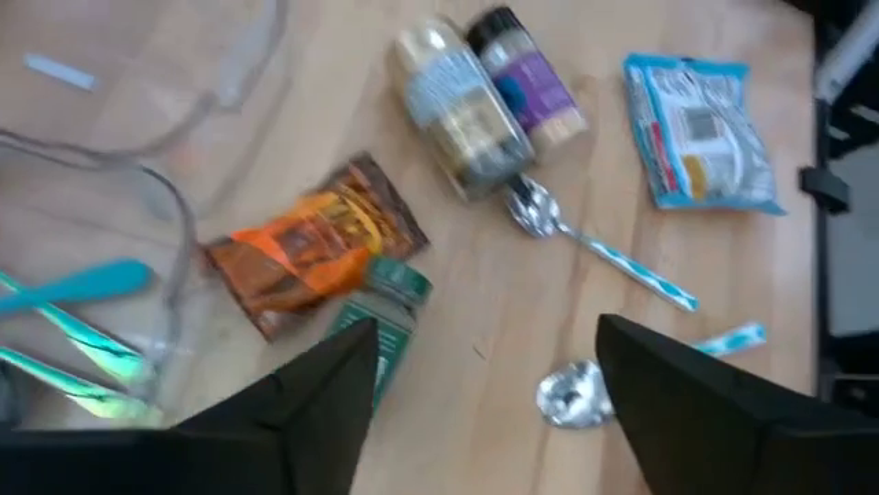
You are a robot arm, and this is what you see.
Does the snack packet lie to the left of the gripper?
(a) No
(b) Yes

(b) Yes

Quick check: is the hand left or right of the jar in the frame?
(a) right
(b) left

(a) right

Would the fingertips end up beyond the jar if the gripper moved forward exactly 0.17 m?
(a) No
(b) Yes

(b) Yes

